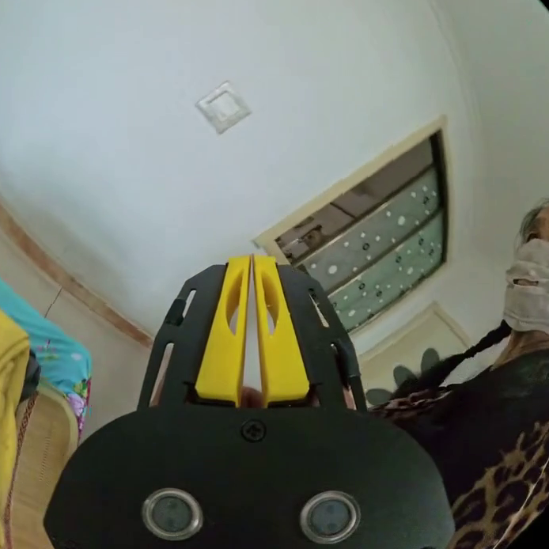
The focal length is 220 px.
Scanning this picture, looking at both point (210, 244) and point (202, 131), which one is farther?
point (210, 244)

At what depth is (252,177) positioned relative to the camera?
3.277 feet

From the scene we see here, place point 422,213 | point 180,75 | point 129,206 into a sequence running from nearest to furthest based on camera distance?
point 180,75, point 129,206, point 422,213

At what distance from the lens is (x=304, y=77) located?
766 mm

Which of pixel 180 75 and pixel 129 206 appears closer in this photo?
pixel 180 75

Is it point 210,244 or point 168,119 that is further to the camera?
point 210,244

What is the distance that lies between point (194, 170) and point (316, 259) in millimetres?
954

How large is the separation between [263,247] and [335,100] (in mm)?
883

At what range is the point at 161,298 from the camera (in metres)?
1.261

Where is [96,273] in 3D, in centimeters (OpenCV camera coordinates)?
(-102.8, 0.8, 101.9)

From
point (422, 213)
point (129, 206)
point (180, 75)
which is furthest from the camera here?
point (422, 213)

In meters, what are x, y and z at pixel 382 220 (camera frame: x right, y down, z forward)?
(0.752, -0.358, 1.418)

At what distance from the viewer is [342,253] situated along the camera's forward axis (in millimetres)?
1518

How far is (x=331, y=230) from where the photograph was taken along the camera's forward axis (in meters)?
1.402

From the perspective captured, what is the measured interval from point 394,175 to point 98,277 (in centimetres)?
194.9

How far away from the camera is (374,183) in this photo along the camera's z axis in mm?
1261

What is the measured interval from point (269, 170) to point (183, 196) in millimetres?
432

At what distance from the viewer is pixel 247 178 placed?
99.5 cm

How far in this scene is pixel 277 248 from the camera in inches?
51.38

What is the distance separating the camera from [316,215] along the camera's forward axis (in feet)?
4.276

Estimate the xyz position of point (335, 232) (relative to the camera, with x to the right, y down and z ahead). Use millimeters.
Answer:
(400, -271, 1418)

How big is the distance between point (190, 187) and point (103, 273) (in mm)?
731

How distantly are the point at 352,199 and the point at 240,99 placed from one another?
870 mm
